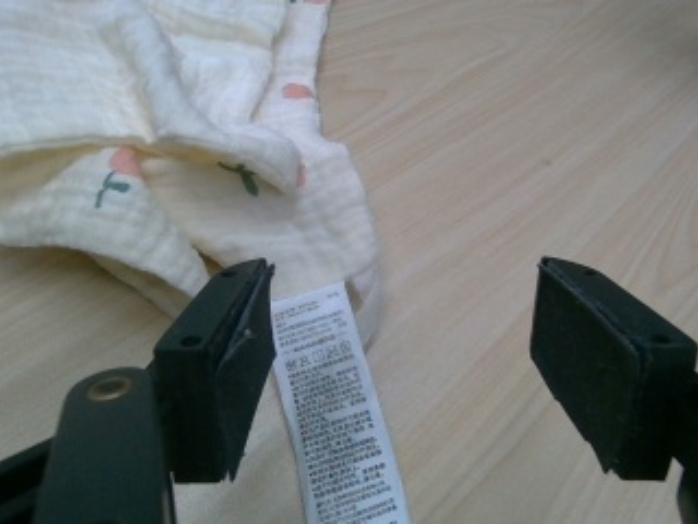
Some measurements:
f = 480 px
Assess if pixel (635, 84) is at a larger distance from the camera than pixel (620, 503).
yep

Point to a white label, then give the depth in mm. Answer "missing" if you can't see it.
(337, 398), 155mm

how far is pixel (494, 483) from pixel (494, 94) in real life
212mm

